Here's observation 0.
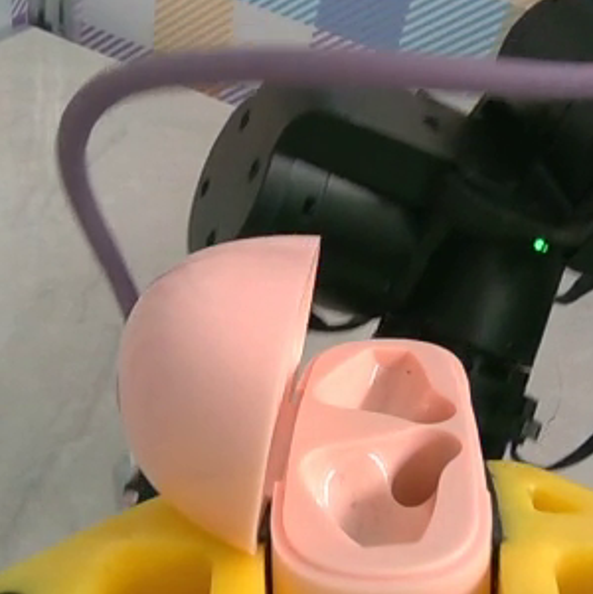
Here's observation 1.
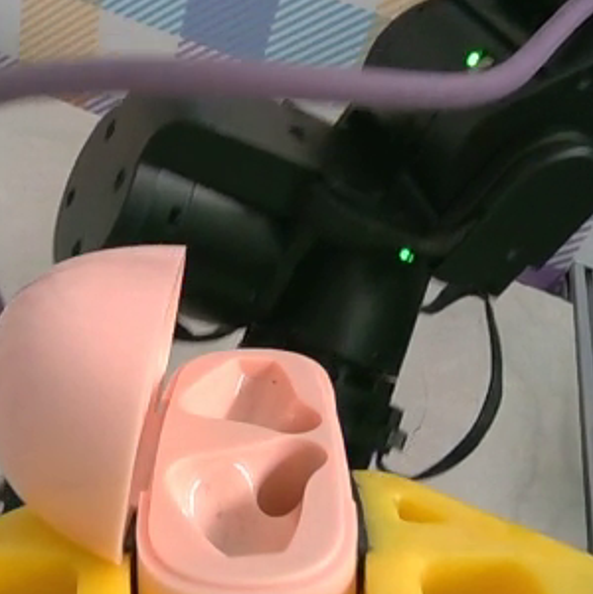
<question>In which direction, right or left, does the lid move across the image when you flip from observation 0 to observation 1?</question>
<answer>left</answer>
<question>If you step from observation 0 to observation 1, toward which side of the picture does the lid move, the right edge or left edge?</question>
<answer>left edge</answer>
